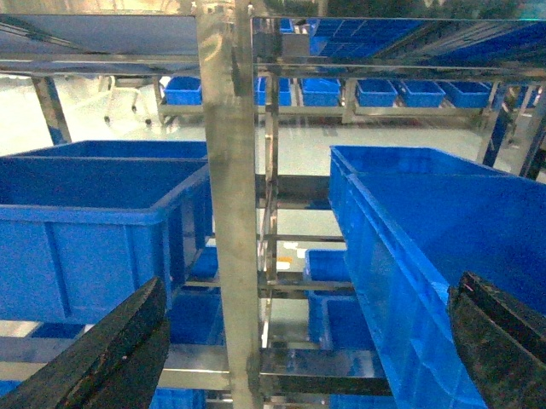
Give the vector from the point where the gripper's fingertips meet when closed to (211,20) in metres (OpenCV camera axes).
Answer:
(-0.055, -0.149, 0.125)

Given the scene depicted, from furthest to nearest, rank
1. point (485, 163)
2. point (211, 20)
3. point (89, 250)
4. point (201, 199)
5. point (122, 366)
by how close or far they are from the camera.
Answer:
point (485, 163) > point (201, 199) > point (89, 250) > point (211, 20) > point (122, 366)

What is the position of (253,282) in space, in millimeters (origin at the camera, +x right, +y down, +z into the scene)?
(-28, 68, 336)

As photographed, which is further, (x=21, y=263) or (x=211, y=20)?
(x=21, y=263)

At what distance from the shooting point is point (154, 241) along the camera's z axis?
43.3 cm

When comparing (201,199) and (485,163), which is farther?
(485,163)

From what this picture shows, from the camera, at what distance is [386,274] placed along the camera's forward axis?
412 mm

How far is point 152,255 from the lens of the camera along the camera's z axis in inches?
17.09

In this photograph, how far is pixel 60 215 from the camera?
0.405 meters

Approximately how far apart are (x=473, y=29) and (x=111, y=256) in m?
0.469

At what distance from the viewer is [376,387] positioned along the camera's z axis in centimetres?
41.9

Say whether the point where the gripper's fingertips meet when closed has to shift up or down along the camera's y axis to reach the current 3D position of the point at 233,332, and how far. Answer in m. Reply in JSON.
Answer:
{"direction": "down", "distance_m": 0.109}

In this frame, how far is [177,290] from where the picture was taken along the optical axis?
530 millimetres

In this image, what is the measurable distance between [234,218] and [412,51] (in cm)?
40.1

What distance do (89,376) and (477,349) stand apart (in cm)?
9.0

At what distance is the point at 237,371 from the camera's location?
41.1 centimetres

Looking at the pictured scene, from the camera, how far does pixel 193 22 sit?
0.255 meters

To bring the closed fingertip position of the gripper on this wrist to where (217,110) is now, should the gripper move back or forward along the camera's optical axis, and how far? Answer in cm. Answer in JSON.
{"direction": "forward", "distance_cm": 15.4}

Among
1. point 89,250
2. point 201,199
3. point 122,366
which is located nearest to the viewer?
point 122,366

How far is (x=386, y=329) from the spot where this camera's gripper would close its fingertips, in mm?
343

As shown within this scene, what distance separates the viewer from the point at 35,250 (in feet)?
1.413

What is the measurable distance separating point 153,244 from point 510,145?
1006 mm

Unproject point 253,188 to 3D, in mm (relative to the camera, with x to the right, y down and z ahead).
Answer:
(-23, -20, 286)

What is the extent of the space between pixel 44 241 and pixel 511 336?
19.10 inches

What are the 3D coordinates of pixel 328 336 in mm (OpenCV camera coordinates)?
(118, 319, 888)

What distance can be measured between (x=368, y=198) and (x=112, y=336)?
0.457m

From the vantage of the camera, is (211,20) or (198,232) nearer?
(211,20)
